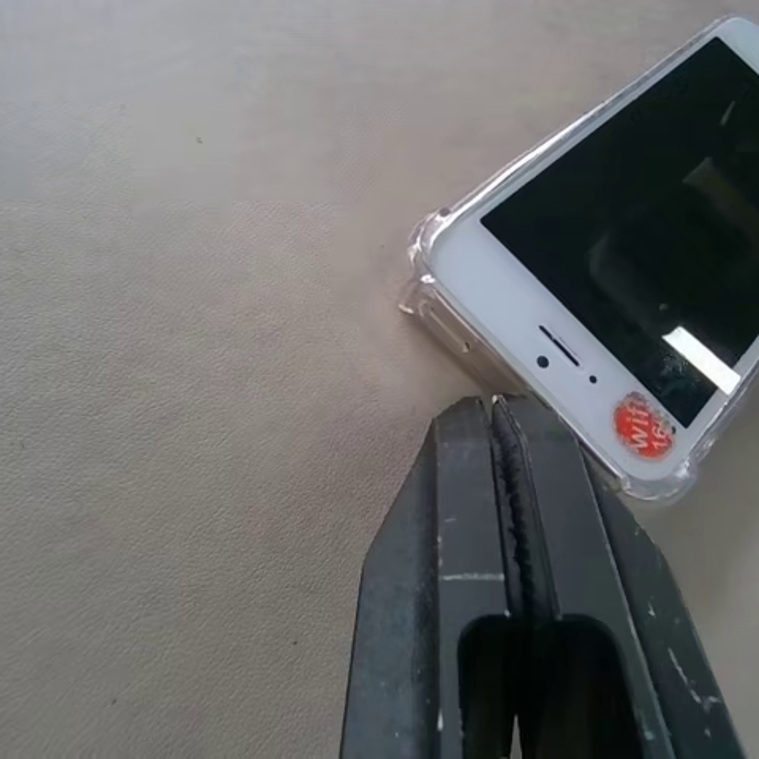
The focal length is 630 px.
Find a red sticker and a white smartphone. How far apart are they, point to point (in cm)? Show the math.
Red sticker: pixel (644, 430), depth ~ 10.8 cm
White smartphone: pixel (641, 256), depth ~ 11.9 cm
Difference across the image ~ 3.3 cm
Depth difference = 11.9 - 10.8 = 1.1 cm
Total distance = sqrt(difference across the image**2 + depth difference**2) = sqrt(3.3**2 + 1.1**2) = 3.5 cm
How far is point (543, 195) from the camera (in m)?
0.116
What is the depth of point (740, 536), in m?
0.116
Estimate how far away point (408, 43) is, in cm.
13.7
